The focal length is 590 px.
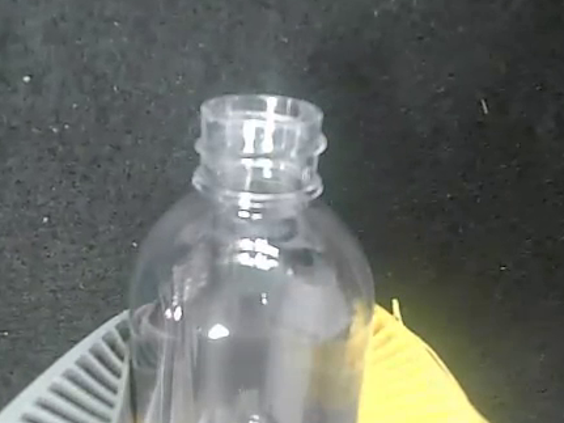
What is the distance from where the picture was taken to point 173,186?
0.14 m

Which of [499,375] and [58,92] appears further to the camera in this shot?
[499,375]

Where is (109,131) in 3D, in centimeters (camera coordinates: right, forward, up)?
(-3.8, 13.0, 1.8)

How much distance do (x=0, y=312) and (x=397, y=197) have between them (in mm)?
102

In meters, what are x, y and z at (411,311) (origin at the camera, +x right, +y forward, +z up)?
(0.033, 0.152, -0.025)

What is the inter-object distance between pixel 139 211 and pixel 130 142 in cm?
1.7

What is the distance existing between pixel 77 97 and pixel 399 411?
0.295 feet

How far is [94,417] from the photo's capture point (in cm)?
9.3

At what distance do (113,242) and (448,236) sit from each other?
3.14 inches

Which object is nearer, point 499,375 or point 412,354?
point 412,354

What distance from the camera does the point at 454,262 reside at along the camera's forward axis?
0.481ft

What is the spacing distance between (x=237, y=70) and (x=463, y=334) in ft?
0.29

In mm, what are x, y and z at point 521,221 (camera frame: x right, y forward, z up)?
(56, 143, -3)

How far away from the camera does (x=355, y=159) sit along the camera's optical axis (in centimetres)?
13.5

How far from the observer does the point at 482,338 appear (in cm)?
15.6

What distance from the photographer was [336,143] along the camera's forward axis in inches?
5.26

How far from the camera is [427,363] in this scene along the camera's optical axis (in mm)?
107

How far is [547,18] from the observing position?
12.6 centimetres

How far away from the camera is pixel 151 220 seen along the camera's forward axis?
5.42 inches
